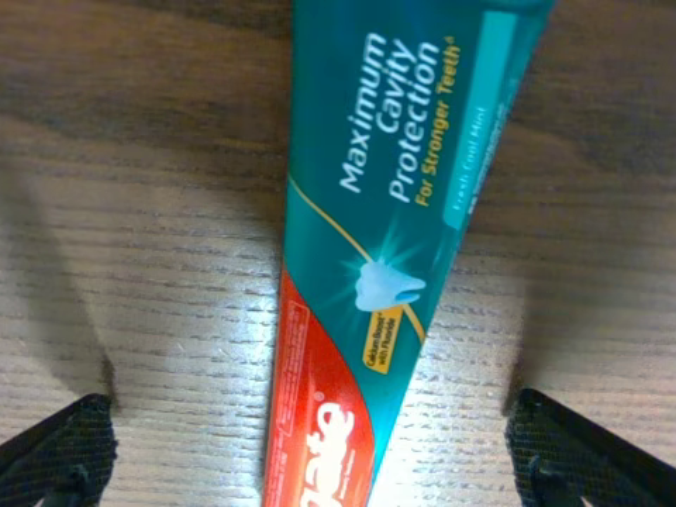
Prompt: Point x=647, y=135: less than 10 centimeters from camera? (Y/N)
Response: Y

Prompt: So which is further, point x=406, y=473 or point x=104, y=196? Tell me briefly.
Response: Point x=406, y=473 is deeper.

Prompt: distance point x=211, y=133 and point x=6, y=314
Answer in cm. Tell me briefly.
Response: 6 centimeters or so.

Prompt: What distance is point x=6, y=314 from the camera at? Answer in cm. Tell me briefly.
Response: About 8 centimeters from the camera.

Prompt: what depth is point x=116, y=249 at
Answer in cm. Tell me briefly.
Response: I'd say 8 centimeters.

Prompt: What's the camera's distance to point x=211, y=133? Answer in cm. Tell me briefly.
Response: 7 centimeters or so.

